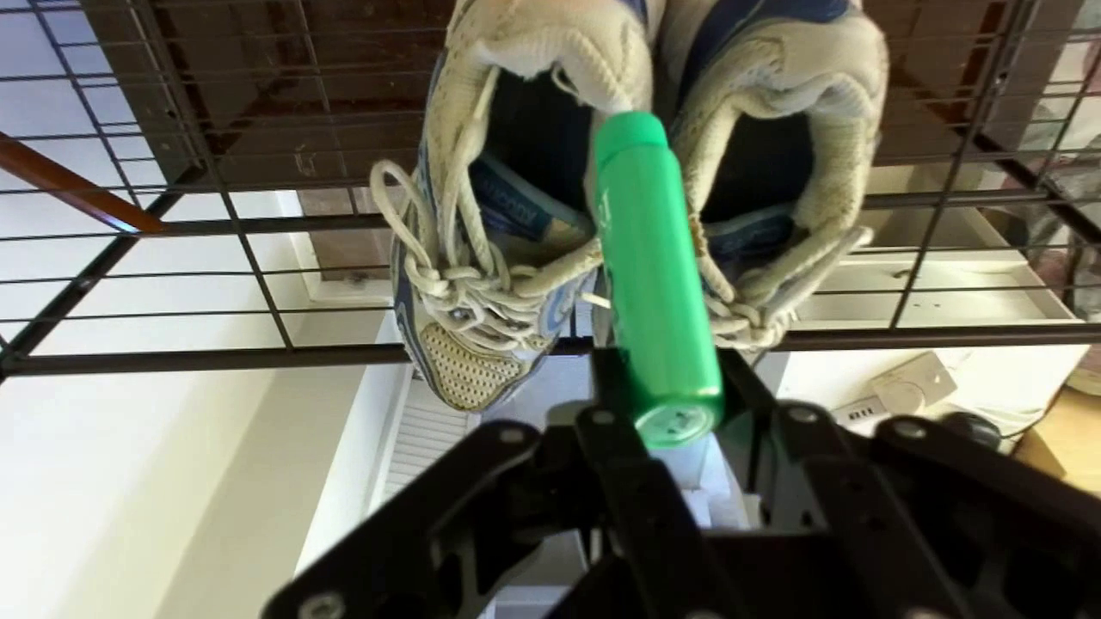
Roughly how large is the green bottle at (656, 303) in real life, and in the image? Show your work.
Physical span ≈ 9.6 cm
Edge pixels: (619, 114), (685, 444)
Span in the image = √((685 - 619)² + (444 - 114)²) = 337 px
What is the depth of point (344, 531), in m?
1.31
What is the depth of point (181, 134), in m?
0.64
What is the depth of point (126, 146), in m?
0.69
